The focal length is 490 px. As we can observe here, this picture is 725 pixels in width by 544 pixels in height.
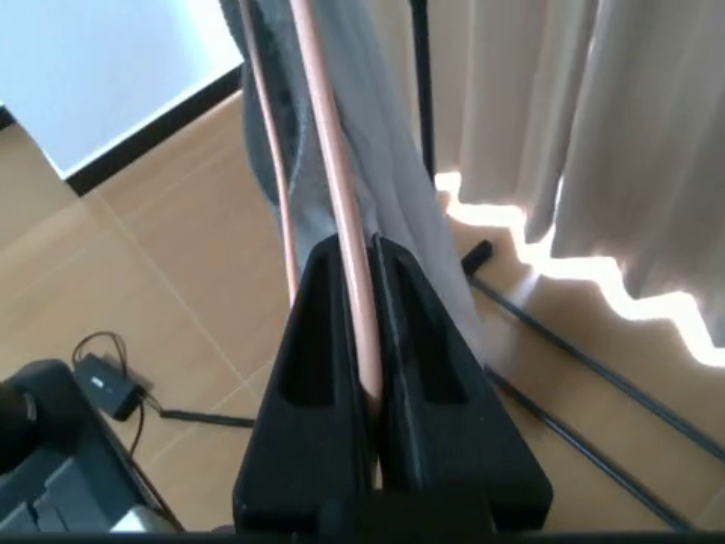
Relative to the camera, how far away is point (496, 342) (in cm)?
111.0

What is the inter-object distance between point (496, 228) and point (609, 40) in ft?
1.77

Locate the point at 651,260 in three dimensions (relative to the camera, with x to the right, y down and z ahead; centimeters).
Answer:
(57.4, -2.2, 102.5)

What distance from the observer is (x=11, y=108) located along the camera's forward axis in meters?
1.53

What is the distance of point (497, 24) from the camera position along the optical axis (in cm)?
89.6

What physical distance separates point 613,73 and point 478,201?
0.50 meters

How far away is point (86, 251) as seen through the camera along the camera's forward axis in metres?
1.58

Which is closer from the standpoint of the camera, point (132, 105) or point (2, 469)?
point (2, 469)

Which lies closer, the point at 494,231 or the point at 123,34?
the point at 494,231

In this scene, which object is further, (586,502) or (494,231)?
(494,231)

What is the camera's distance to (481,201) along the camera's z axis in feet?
4.21

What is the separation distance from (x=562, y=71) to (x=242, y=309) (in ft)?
3.04

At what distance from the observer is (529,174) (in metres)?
1.09

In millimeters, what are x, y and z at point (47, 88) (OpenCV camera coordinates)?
(-1071, -626, 1577)

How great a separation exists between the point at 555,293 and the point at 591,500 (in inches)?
16.86

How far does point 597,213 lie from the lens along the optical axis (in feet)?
3.43

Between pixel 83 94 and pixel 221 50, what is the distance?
56.0 centimetres

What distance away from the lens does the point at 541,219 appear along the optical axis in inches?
45.70

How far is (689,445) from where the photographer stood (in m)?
0.93

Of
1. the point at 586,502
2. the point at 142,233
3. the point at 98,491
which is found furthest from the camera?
the point at 142,233

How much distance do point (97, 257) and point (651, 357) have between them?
1.56 metres

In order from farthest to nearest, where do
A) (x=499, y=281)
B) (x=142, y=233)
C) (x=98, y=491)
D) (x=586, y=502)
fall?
(x=142, y=233) → (x=499, y=281) → (x=586, y=502) → (x=98, y=491)

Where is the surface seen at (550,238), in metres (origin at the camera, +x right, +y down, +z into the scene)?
(0.436, -0.079, 1.189)
